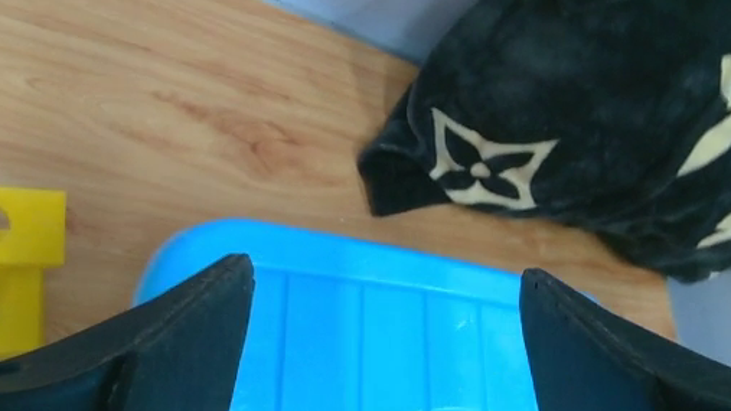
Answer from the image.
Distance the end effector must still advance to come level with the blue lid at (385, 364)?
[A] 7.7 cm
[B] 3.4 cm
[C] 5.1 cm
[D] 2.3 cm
[B] 3.4 cm
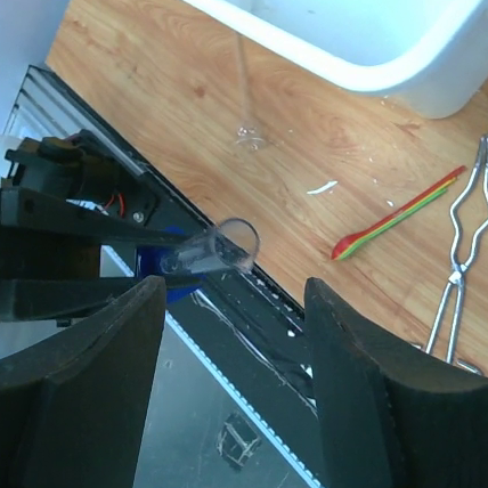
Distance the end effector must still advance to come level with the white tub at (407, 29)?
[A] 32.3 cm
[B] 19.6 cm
[A] 32.3 cm
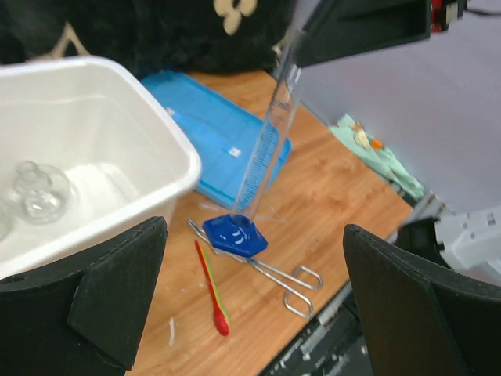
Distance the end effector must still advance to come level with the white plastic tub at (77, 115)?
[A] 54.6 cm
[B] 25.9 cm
[B] 25.9 cm
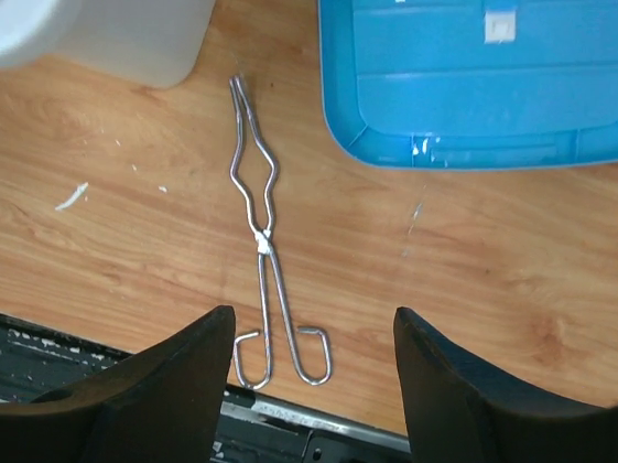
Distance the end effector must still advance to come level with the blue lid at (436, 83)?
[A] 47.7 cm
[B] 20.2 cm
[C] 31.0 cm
[B] 20.2 cm
